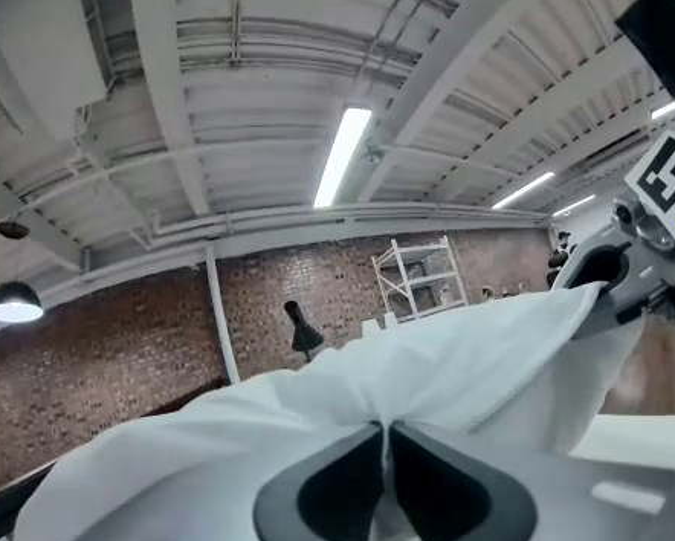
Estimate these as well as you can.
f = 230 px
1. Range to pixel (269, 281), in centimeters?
295.9 centimeters
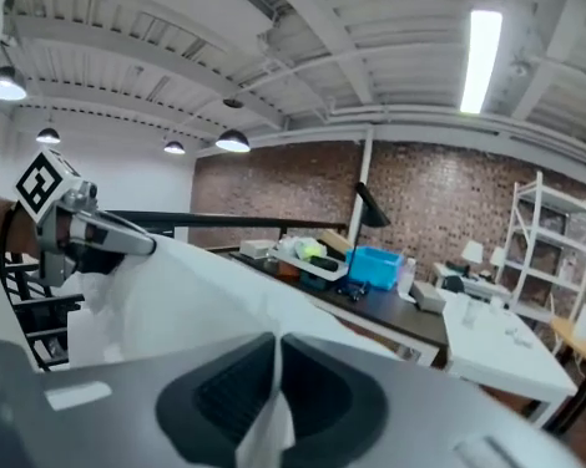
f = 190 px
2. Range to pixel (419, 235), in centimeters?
237.1 centimeters
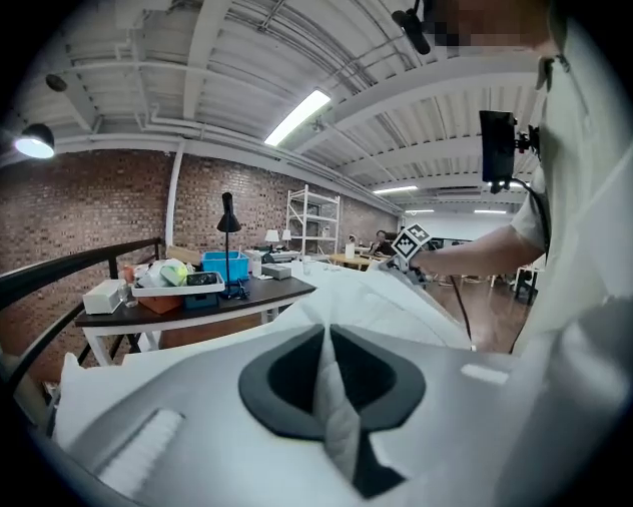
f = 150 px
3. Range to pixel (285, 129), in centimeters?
154.9 centimeters
